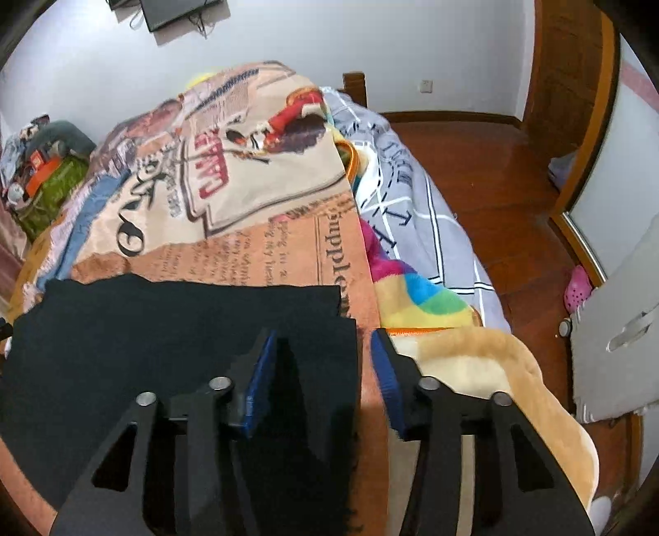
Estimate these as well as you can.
Determine the additional camera distance of the spot at pixel (364, 109) over the spot at pixel (218, 311). Give it in inches. Round it.
=> 7
Camera distance of the spot at pixel (293, 124)? Give it in inches. Round it.
=> 12
how far the spot at pixel (422, 135) from the spot at pixel (364, 109)
Give it in inches. Round it.
=> 46
If I'm looking through this camera, how far away is the spot at pixel (365, 196)? Give it in inches. Round it.
=> 10
